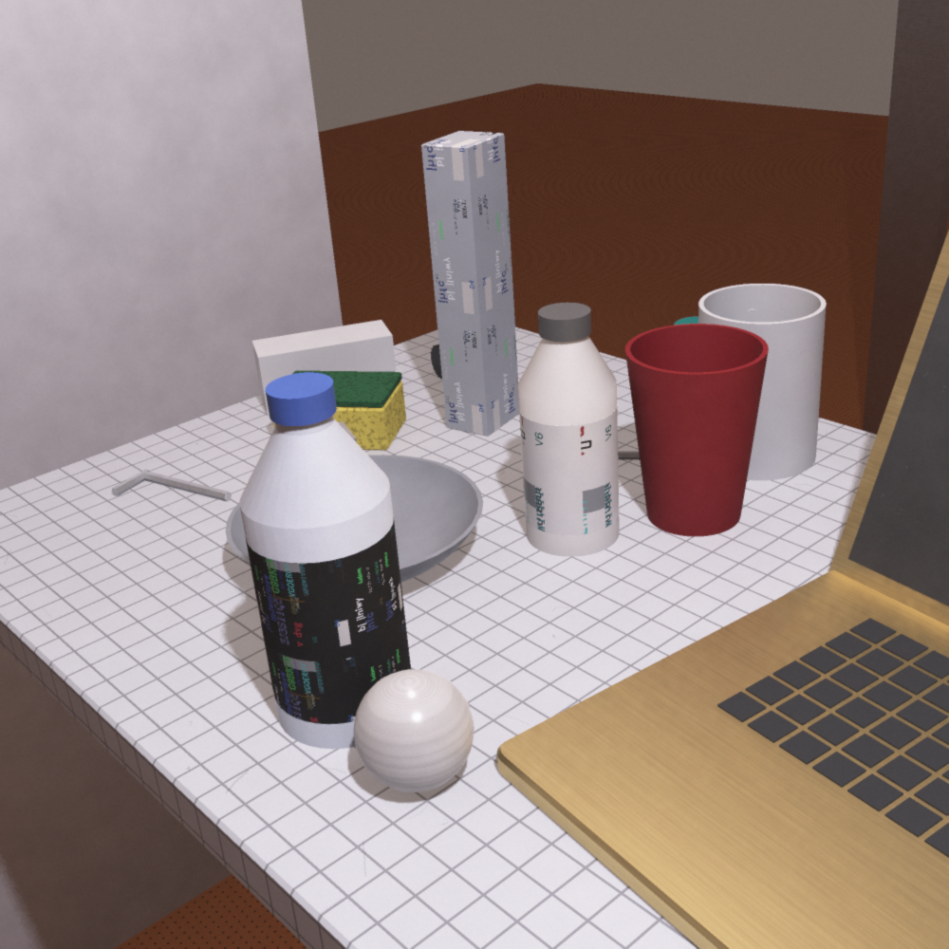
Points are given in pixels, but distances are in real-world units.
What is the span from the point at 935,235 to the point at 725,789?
1863mm

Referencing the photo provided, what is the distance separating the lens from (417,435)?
0.889 m

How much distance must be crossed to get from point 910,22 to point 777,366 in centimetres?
156.4

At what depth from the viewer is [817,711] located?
1.808ft

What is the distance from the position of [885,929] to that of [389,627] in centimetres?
24.6

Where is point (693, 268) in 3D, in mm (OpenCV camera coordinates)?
(645, -608, 3497)

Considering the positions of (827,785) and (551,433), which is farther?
(551,433)

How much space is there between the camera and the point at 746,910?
451 millimetres

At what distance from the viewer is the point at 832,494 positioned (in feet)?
2.499

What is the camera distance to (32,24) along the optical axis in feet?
3.314

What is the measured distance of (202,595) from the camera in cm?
70.6

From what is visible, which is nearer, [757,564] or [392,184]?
[757,564]

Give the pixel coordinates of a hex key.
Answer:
(172, 484)

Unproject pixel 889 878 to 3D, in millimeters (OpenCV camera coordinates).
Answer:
(161, 157, 460)

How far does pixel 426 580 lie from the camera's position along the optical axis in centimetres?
70.3

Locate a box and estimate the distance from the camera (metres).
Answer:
(473, 278), 0.825 metres

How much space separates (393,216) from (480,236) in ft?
11.694

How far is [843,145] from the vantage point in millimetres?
4800

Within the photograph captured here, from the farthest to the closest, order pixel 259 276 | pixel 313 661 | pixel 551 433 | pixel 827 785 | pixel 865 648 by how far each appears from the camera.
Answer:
pixel 259 276
pixel 551 433
pixel 865 648
pixel 313 661
pixel 827 785
